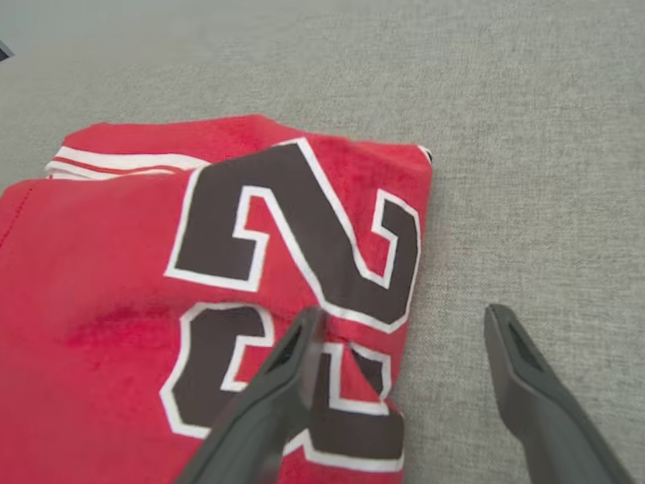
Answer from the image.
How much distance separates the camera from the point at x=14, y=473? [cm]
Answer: roughly 13.1 centimeters
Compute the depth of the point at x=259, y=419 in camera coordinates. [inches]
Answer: roughly 2.8 inches
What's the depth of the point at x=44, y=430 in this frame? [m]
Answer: roughly 0.134 meters
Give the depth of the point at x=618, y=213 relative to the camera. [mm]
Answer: roughly 114 millimeters
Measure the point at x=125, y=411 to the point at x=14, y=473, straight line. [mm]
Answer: roughly 41 millimeters
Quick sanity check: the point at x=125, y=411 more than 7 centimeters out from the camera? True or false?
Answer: true
